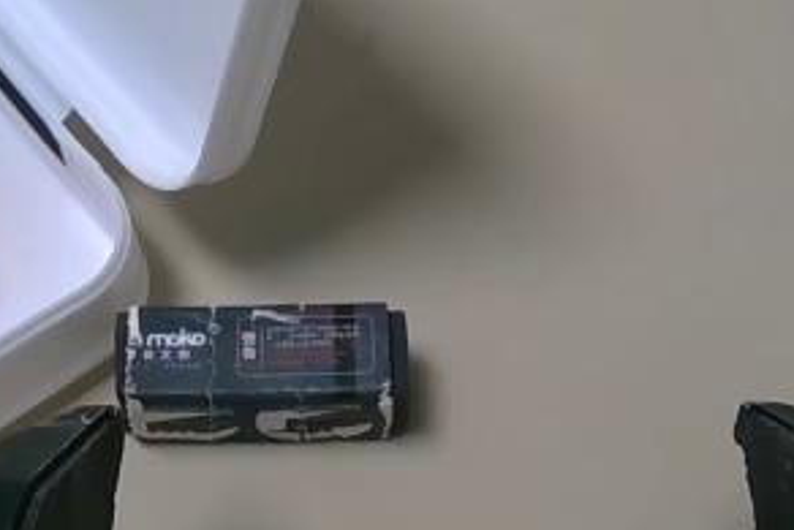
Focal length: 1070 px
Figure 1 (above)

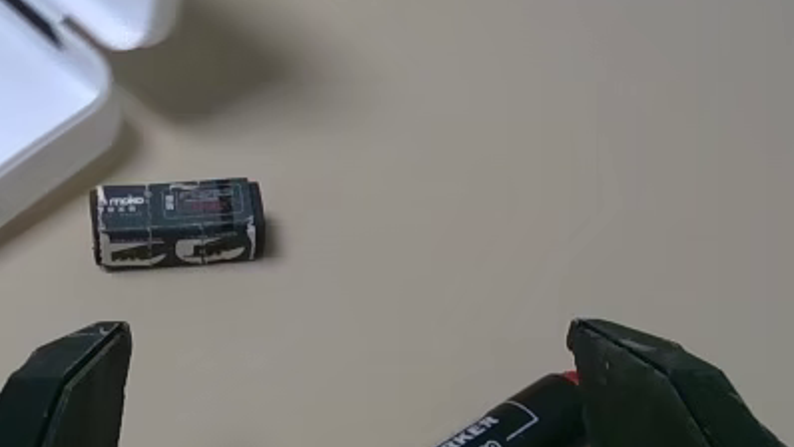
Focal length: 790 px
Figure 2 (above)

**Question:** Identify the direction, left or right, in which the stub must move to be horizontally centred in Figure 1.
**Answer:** right

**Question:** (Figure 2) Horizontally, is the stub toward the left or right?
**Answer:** left

